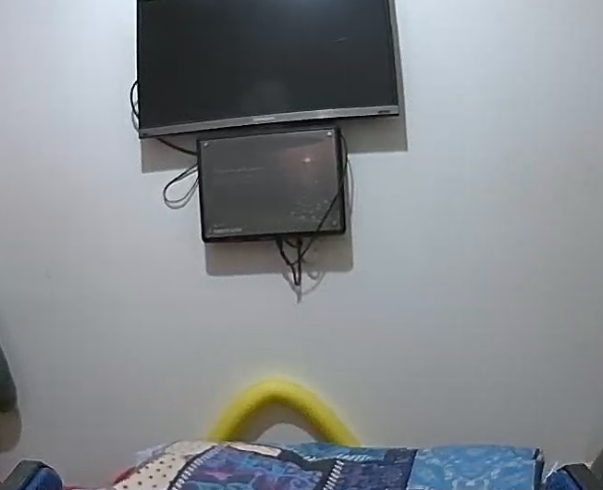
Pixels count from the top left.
How far are the surface at 142,242 and the surface at 396,38 from each other?
Approx. 94 centimeters.
Give the depth of the surface at 526,320 relative to the camera.
Approx. 154 centimeters.
How much distance separates the camera from the surface at 396,38?
Approx. 155 centimeters.
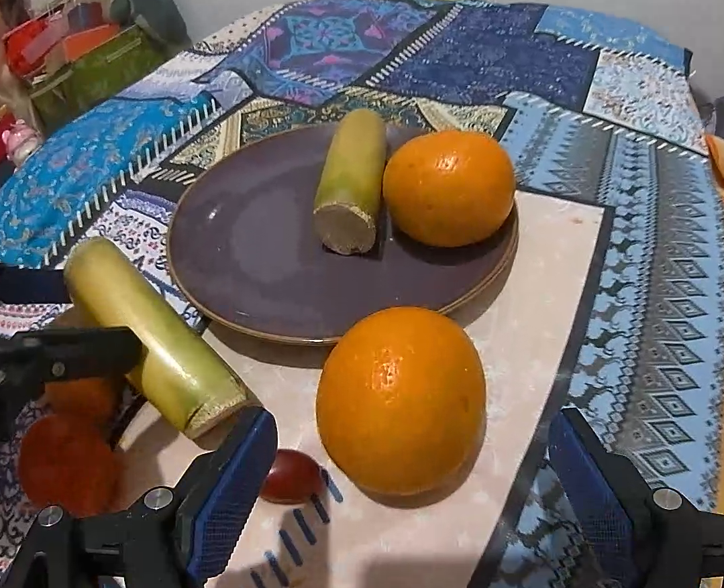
How far are the surface at 174,41 and the surface at 129,461 from each other?
Approx. 167 centimeters.
Give the depth of the surface at 594,380 relative to the camera.
Approx. 16 centimeters.
How much distance separates the camera from the surface at 129,461?
Approx. 16 centimeters.
